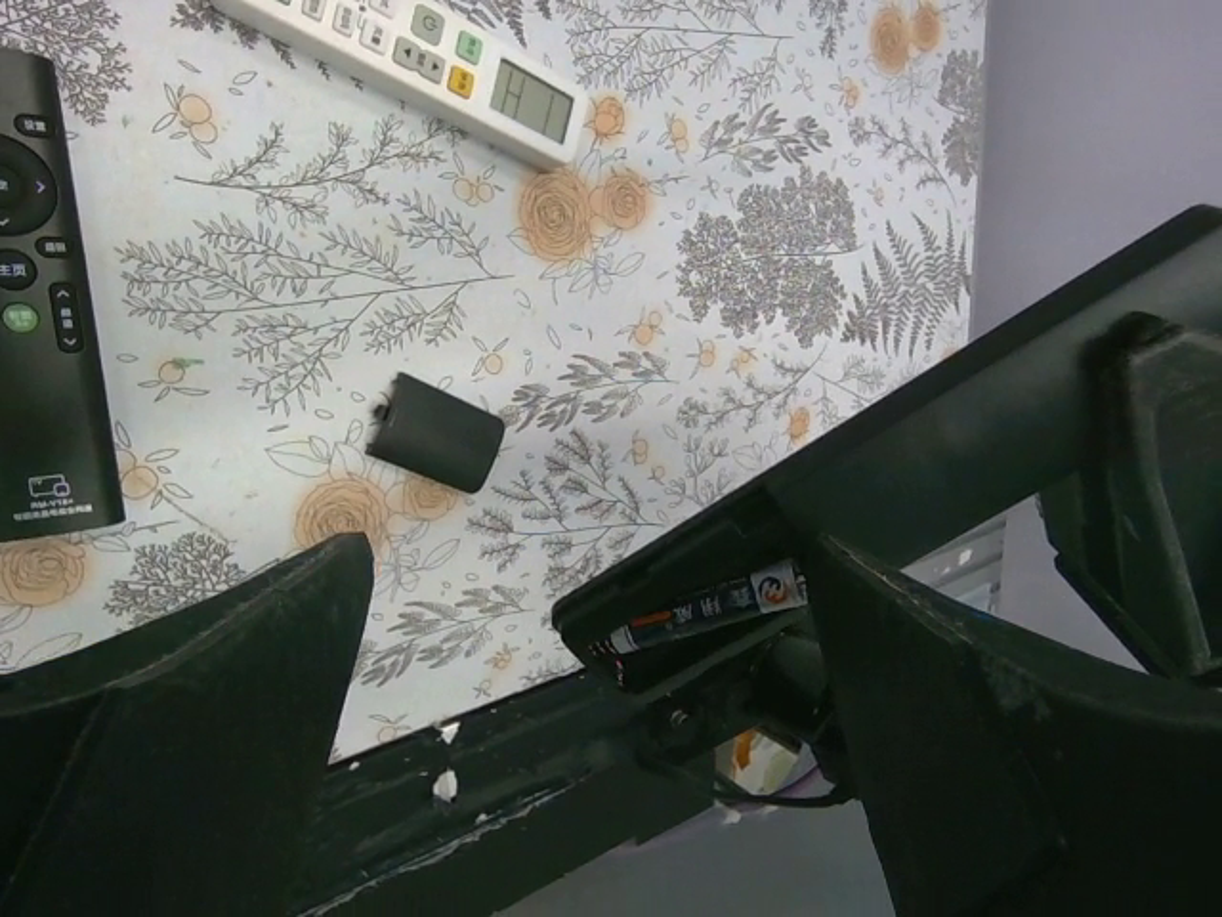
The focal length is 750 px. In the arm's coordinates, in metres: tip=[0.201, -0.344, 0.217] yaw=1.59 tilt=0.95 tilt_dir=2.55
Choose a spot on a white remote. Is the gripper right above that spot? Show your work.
White remote: at (409, 48)
Going straight down, the gripper lands at: (293, 451)
Error right in the image: about 0.042 m
Error up in the image: about 0.153 m
Image right, in the arm's axes = (cos(yaw), sin(yaw)) = (cos(1.59), sin(1.59)) = (-0.019, 1.000)
Image up, in the arm's axes = (-sin(yaw), cos(yaw)) = (-1.000, -0.019)
Move = error right * image right + error up * image up = 0.042 * (-0.019, 1.000) + 0.153 * (-1.000, -0.019) = (-0.154, 0.039) m
Target = tip + move = (0.201, -0.344) + (-0.154, 0.039) = (0.047, -0.305) m
Distance to move = sqrt((-0.154)^2 + 0.039^2) = 0.159 m
Lined up (within 0.02 m)? 0.159 >= 0.02, so no
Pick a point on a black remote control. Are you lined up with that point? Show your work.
Black remote control: at (58, 449)
Going straight down, the gripper lands at: (293, 451)
Error right in the image: about -0.078 m
Error up in the image: about 0.007 m
Image right, in the arm's axes = (cos(yaw), sin(yaw)) = (cos(1.59), sin(1.59)) = (-0.019, 1.000)
Image up, in the arm's axes = (-sin(yaw), cos(yaw)) = (-1.000, -0.019)
Move = error right * image right + error up * image up = -0.078 * (-0.019, 1.000) + 0.007 * (-1.000, -0.019) = (-0.006, -0.078) m
Target = tip + move = (0.201, -0.344) + (-0.006, -0.078) = (0.195, -0.422) m
Distance to move = sqrt((-0.006)^2 + (-0.078)^2) = 0.078 m
Lined up (within 0.02 m)? 0.078 >= 0.02, so no
